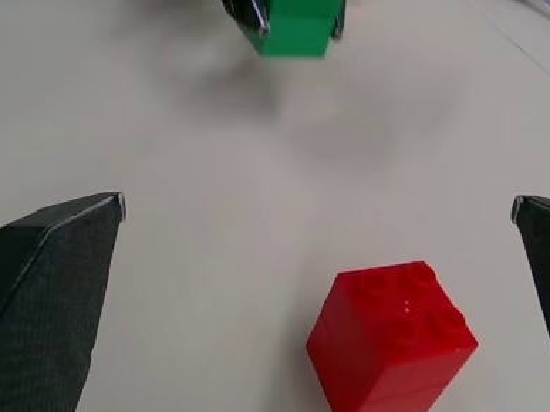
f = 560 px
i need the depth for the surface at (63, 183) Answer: The estimated depth of the surface at (63, 183) from the camera is 215 millimetres.
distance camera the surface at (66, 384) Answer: In camera coordinates, the surface at (66, 384) has a depth of 77 millimetres.
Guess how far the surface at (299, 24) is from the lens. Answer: From where the picture was taken, the surface at (299, 24) is about 233 millimetres away.
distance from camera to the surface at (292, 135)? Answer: The surface at (292, 135) sits 270 millimetres from the camera.
